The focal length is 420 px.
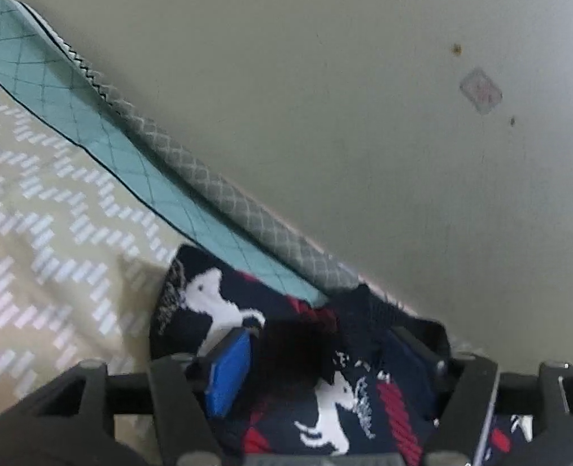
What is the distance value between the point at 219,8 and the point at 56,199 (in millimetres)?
191

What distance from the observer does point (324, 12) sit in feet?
0.974

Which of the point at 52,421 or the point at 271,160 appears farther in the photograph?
the point at 271,160

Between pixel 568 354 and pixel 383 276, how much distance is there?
274mm

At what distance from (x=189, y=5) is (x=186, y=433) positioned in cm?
32.2

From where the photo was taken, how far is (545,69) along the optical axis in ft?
0.970

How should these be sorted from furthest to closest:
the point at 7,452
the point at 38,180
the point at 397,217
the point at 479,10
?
the point at 397,217
the point at 479,10
the point at 38,180
the point at 7,452

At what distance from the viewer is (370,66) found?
31.5 cm

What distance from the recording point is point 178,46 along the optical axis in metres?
0.316

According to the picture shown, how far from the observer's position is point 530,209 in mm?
351

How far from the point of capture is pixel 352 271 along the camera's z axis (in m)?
0.406

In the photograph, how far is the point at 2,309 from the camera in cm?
17.2

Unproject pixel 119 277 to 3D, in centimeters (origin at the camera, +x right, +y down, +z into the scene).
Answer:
(-9.7, 2.5, 23.3)

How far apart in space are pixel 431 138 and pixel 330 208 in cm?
10.8

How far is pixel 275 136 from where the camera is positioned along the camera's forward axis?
35.0 centimetres

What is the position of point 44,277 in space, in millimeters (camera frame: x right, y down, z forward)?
(-130, 23, 200)

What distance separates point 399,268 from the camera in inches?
15.73

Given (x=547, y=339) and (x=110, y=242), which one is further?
(x=547, y=339)

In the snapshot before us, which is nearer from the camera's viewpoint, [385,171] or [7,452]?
[7,452]

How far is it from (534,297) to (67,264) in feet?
1.411

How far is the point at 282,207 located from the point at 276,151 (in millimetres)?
52

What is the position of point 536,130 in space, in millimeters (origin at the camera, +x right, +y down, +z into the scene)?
(218, -91, 318)

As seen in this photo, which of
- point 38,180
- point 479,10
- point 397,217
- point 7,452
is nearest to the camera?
point 7,452
